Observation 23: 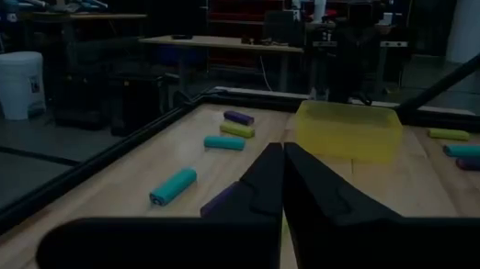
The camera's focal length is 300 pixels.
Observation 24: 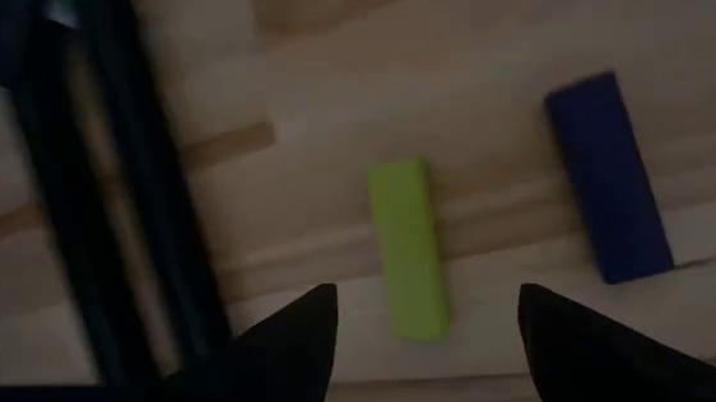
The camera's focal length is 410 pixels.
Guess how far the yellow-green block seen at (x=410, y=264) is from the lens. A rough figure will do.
The yellow-green block seen at (x=410, y=264) sits about 18 cm away.
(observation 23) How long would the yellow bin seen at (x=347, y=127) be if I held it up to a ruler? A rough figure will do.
Approximately 18 cm.
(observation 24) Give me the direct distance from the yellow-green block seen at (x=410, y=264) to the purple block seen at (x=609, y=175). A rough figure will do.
About 8 cm, straight-line.
